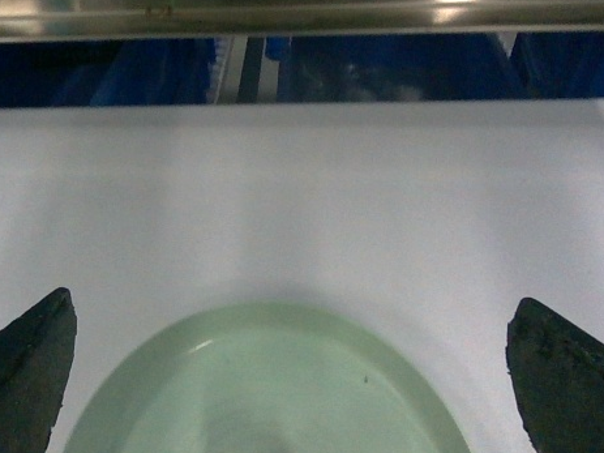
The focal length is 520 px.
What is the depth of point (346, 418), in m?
0.247
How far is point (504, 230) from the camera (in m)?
0.308
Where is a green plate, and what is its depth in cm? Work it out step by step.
Pixel: (274, 387)
Edge pixels: (94, 397), (437, 397)
Apparent size = 437 − 94 = 343 px
Actual size ≈ 16.1 cm
Depth = focal length × actual size ÷ apparent size = 520 × 16.1 ÷ 343 = 24.4 cm
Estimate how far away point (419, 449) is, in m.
0.236
